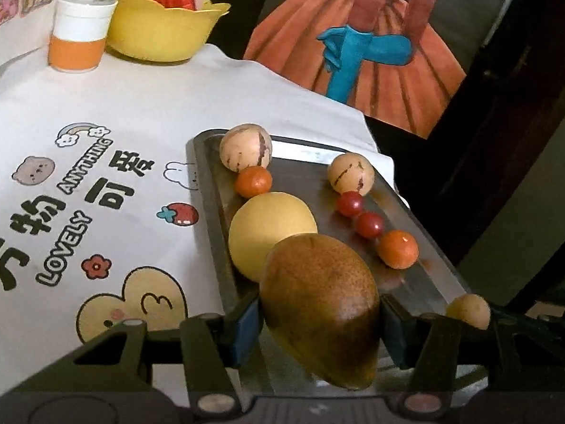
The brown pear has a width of 46 mm.
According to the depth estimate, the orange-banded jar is 288 mm from the camera.
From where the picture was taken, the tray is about 288 mm away.
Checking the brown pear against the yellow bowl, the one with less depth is the brown pear.
